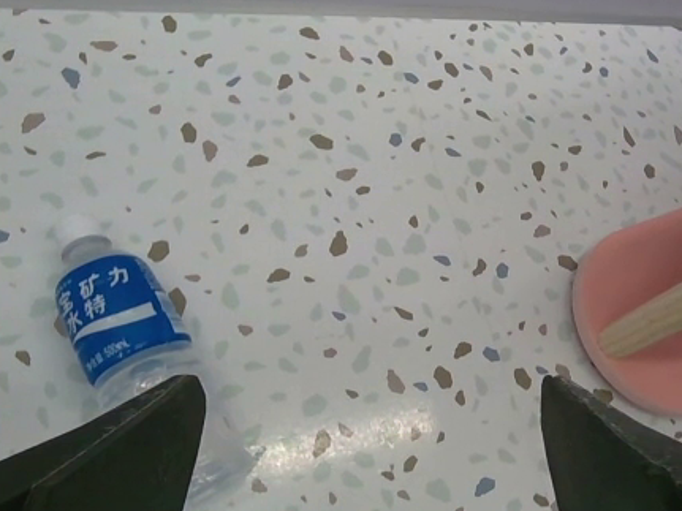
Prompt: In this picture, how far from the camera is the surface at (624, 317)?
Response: 472mm.

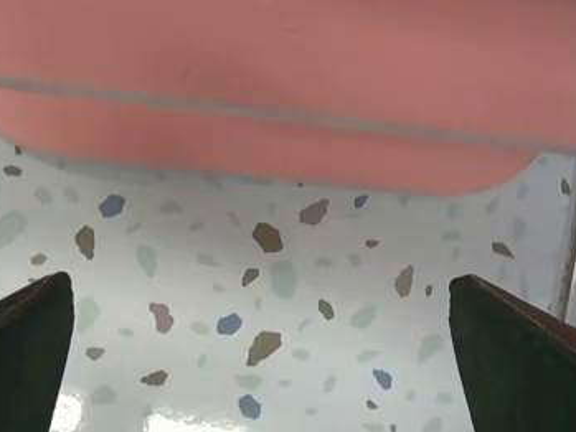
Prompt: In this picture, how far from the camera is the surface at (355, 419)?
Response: 412mm.

